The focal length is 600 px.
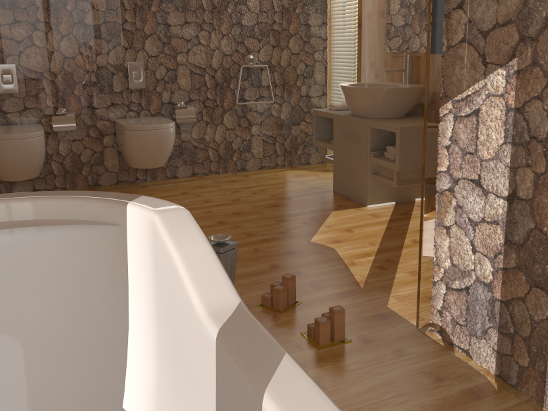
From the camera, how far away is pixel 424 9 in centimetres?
389

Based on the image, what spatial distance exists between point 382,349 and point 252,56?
3.28 meters

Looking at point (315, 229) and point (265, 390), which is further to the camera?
point (315, 229)

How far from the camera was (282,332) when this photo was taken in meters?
2.27

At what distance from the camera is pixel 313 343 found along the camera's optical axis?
7.11ft

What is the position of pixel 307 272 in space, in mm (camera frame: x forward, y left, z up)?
(2841, -157, -316)

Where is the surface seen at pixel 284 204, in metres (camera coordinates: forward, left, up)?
(4.03, -0.07, 0.01)

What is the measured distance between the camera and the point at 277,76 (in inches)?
197

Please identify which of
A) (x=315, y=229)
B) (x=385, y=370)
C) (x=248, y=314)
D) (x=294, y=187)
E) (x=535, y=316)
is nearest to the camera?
(x=248, y=314)

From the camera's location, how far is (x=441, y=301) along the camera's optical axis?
2092 millimetres

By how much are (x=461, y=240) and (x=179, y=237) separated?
1070 mm

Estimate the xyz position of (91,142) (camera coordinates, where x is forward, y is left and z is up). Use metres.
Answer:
(4.55, 1.37, 0.47)

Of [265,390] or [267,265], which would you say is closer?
[265,390]

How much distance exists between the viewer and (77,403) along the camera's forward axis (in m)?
1.50

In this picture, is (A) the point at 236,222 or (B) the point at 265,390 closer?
(B) the point at 265,390

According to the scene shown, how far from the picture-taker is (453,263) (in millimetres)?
2007

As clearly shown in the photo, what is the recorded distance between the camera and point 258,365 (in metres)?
0.88

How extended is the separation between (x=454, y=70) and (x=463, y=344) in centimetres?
91

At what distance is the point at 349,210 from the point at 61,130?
2.11 meters

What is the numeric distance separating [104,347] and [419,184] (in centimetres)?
295

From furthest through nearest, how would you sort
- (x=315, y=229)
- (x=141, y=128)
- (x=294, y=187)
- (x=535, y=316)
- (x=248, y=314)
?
(x=294, y=187), (x=141, y=128), (x=315, y=229), (x=535, y=316), (x=248, y=314)

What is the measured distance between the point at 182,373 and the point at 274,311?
1.26 metres

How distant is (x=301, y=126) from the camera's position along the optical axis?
205 inches
